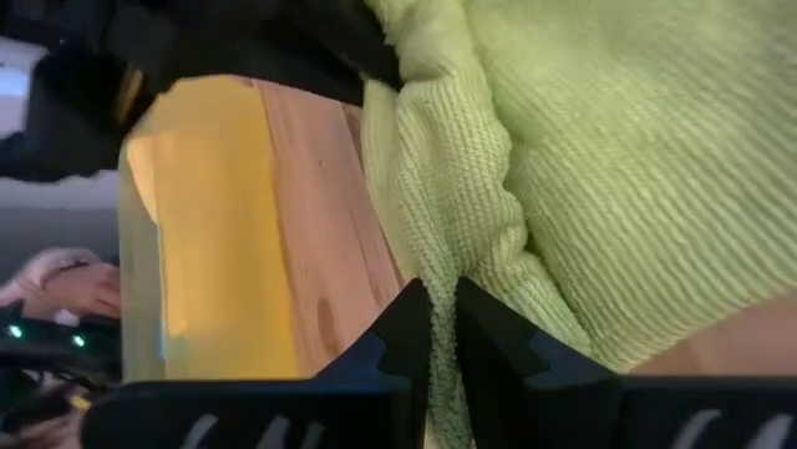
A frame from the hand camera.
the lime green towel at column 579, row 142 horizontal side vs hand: right
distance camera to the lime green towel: 10 cm
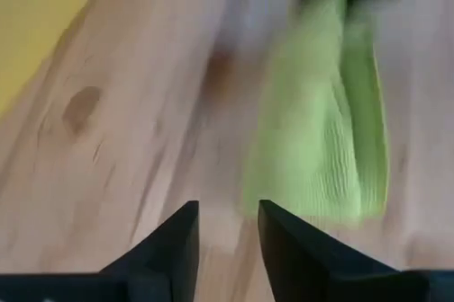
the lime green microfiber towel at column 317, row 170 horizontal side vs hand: right
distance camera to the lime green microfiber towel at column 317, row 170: 16 cm
